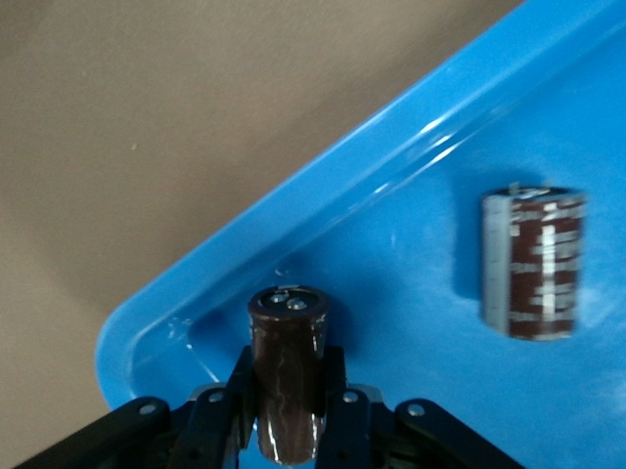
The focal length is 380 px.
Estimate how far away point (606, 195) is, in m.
0.132
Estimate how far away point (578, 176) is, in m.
0.132
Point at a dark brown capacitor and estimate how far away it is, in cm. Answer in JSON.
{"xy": [531, 224], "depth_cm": 11.3}
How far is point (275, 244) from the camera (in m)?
0.123
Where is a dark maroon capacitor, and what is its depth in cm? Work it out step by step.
Position in the image: (288, 315)
Edge pixels: (256, 375), (323, 375)
Size in pixels = 323 - 256 = 67 px
True size ≈ 2.4 cm
Distance from the camera = focal length × true size / size in pixels = 380 × 2.4 / 67 = 13.6 cm
